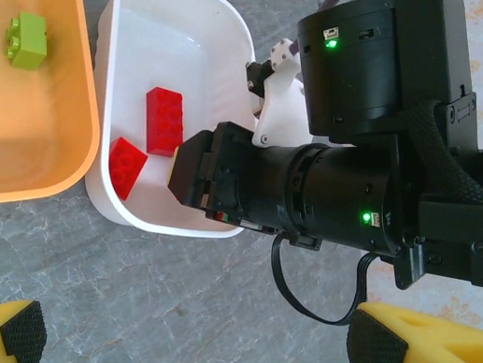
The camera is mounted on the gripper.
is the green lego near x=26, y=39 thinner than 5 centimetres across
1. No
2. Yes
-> 2
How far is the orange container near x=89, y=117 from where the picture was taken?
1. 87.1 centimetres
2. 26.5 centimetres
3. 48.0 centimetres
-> 2
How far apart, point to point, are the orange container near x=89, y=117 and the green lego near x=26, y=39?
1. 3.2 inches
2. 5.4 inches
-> 1
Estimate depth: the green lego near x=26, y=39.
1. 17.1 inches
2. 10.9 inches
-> 2
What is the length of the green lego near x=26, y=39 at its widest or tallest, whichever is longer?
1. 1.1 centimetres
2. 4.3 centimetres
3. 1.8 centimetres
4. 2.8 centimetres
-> 2
